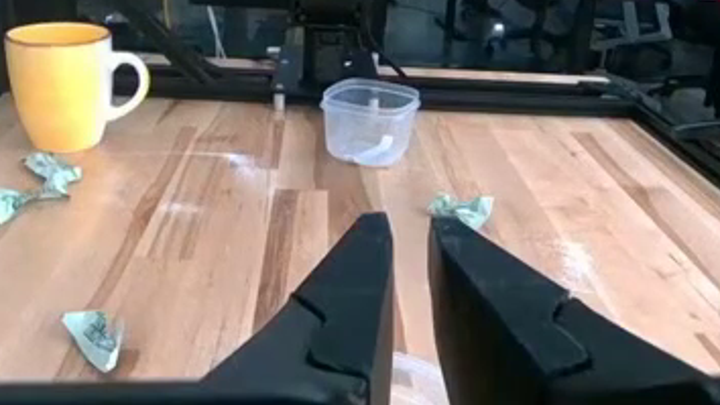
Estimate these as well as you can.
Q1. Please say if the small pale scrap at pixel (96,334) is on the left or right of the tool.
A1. left

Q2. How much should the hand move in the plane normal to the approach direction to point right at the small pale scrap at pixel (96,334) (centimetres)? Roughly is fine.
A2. 15 centimetres to the left; 18 centimetres down

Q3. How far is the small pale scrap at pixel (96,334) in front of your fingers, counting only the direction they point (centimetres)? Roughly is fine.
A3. about 20 centimetres

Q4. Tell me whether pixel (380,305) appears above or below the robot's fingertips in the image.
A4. below

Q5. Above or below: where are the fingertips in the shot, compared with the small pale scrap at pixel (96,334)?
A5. above

